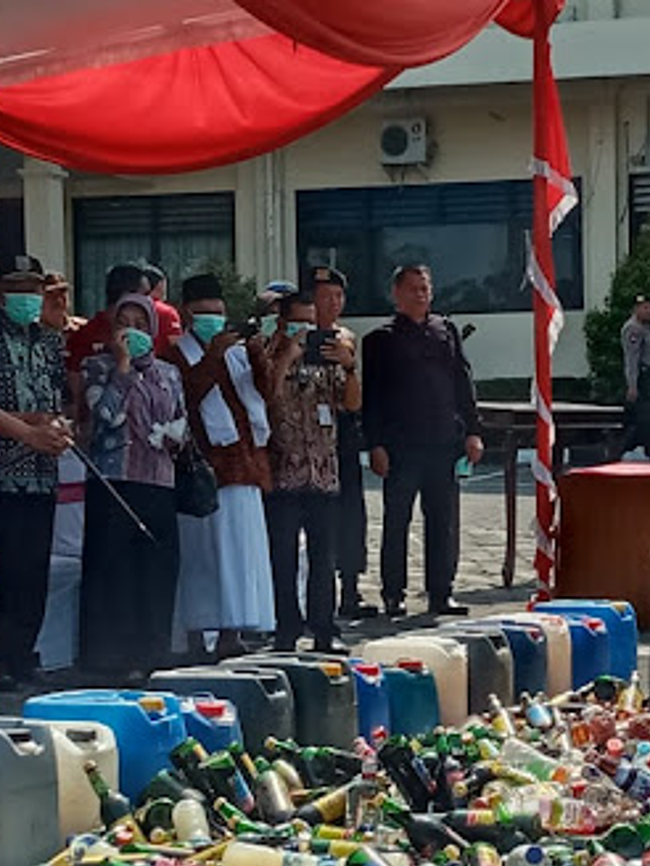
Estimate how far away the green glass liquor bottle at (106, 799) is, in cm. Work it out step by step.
Endpoints: (90, 761), (111, 826)
Physical size ≈ 20.5 cm
Size in pixels = sqrt((111 - 90)^2 + (826 - 761)^2) = 68 px
Focal length ≈ 2350 px
Distance from the camera = focal length * physical size / size in pixels = 2350 * 20.5 / 68 = 708.5 cm
